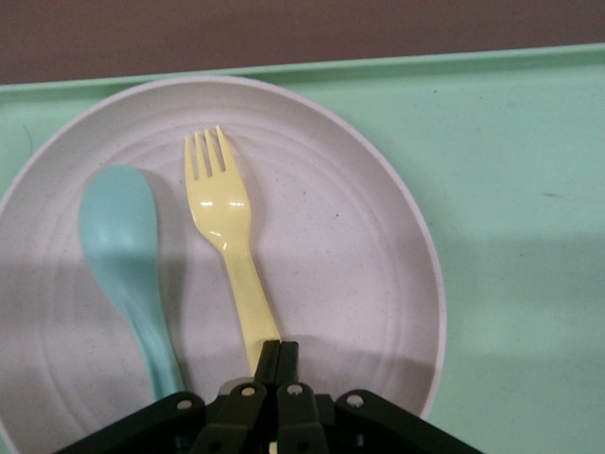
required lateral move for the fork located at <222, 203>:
left
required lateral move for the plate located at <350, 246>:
right
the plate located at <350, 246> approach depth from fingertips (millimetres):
10
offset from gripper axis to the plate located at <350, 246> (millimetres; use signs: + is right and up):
32, 51
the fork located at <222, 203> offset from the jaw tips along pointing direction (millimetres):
10
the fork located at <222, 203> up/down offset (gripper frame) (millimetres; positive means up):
70
